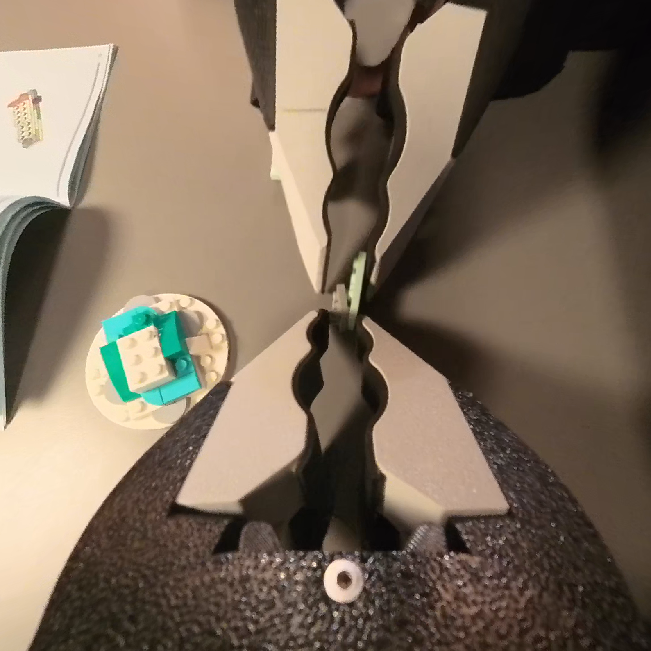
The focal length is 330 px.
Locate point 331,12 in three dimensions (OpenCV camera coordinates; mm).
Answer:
(3, -98, 114)

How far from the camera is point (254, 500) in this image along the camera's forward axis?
6.3 cm

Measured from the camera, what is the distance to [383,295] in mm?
160

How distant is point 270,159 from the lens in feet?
0.64

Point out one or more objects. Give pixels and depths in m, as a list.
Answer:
- table (500, 299): 0.154 m
- thick open manual (11, 231): 0.160 m

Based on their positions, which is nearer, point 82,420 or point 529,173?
point 82,420

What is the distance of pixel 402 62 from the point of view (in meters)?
0.12

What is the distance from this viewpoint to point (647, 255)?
15.6 cm

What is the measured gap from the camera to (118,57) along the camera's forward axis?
237 millimetres

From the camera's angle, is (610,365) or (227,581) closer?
(227,581)

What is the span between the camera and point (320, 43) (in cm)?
11.7

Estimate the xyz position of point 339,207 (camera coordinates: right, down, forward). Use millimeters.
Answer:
(8, -61, 181)

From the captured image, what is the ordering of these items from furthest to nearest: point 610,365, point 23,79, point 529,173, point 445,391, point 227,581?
point 23,79, point 529,173, point 610,365, point 445,391, point 227,581

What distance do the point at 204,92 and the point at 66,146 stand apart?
0.09m

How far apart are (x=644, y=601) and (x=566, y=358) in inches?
3.65

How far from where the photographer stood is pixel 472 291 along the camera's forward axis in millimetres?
157

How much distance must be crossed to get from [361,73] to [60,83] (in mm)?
200

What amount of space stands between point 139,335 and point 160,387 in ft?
0.08
